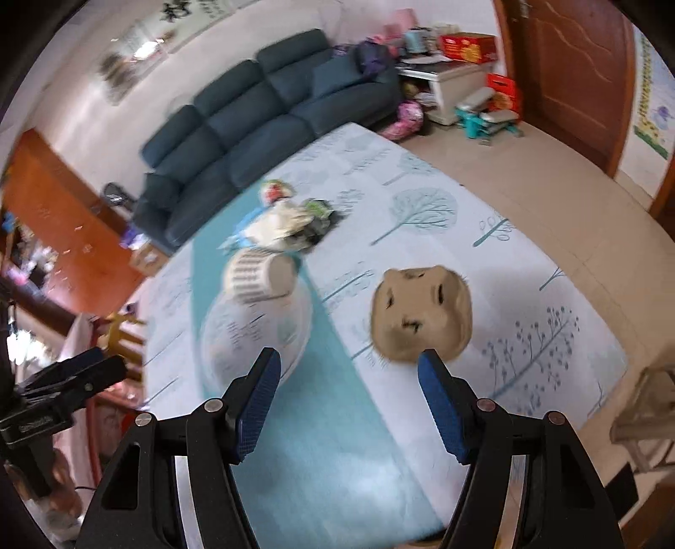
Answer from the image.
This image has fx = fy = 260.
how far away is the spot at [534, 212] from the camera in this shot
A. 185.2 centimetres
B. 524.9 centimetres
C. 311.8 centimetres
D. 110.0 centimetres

D

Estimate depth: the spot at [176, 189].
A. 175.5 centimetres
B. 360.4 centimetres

A

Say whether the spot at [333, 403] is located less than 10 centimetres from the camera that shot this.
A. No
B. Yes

A

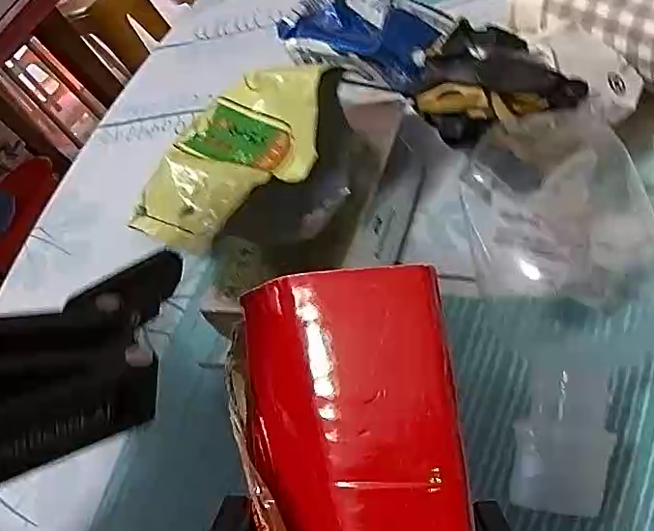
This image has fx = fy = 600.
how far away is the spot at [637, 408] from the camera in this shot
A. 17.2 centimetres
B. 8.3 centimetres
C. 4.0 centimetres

A

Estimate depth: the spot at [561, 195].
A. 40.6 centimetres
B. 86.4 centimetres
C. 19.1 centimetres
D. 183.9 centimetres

C

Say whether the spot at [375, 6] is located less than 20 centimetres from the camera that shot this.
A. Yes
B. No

B

